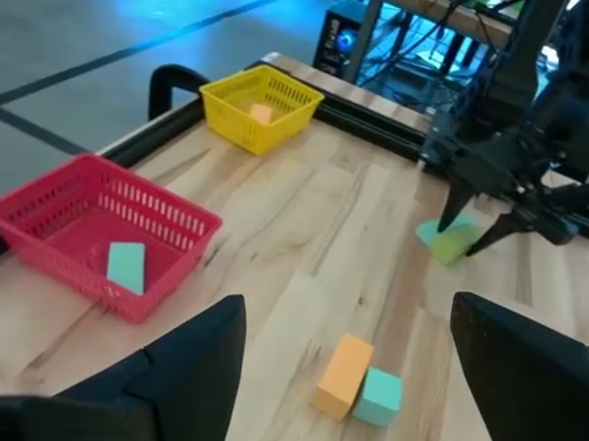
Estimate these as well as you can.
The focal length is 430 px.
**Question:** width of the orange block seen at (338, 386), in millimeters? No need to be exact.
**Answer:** Around 28 millimeters

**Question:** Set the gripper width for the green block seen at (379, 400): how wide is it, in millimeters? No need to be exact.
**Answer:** Around 32 millimeters

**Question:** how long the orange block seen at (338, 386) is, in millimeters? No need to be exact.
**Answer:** Around 66 millimeters

